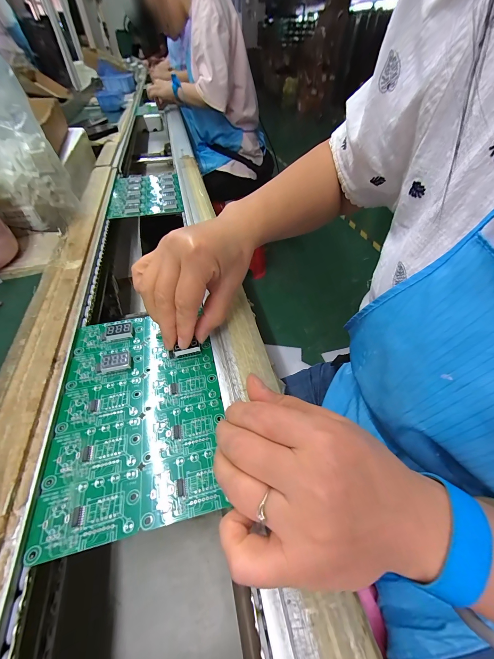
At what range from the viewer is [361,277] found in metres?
1.55

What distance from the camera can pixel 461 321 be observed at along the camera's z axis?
16.3 centimetres

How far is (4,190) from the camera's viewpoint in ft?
1.09

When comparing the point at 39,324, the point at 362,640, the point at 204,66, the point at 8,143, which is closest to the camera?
the point at 362,640

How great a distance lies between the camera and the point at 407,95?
194 millimetres

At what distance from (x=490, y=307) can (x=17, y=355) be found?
13.93 inches

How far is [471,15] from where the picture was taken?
0.510 ft

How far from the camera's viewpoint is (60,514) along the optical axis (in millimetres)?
155

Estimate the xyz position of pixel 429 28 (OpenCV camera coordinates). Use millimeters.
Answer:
(125, -206, 172)

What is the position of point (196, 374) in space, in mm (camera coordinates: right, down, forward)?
(-45, 40, 221)

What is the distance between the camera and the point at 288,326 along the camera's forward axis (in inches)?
52.44

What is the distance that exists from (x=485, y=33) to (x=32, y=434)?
0.39 metres

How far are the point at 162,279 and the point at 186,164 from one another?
496mm

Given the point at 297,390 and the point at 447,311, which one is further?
the point at 297,390

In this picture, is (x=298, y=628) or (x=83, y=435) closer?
(x=298, y=628)

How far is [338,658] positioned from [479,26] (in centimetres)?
35.2

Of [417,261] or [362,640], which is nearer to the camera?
[362,640]

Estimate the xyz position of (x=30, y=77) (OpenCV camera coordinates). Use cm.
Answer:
(-109.2, -127.3, 126.6)

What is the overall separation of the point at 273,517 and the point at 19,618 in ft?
0.47

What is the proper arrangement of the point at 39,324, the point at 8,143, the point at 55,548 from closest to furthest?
1. the point at 55,548
2. the point at 39,324
3. the point at 8,143

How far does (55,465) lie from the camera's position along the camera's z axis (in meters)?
0.17

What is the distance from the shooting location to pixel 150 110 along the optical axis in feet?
3.75

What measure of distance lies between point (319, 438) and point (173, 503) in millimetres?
106
